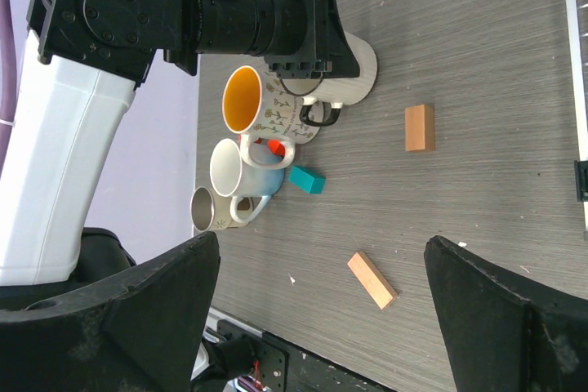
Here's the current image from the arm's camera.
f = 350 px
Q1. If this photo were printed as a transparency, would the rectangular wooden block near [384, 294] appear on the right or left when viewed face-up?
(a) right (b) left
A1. (a) right

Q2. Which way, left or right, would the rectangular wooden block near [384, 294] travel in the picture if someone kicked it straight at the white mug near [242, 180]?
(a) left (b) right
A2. (a) left

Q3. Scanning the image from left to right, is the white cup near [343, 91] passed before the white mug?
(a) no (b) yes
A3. (a) no

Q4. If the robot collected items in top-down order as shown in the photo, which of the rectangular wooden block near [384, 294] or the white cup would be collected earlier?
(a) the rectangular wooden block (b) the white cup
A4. (b) the white cup

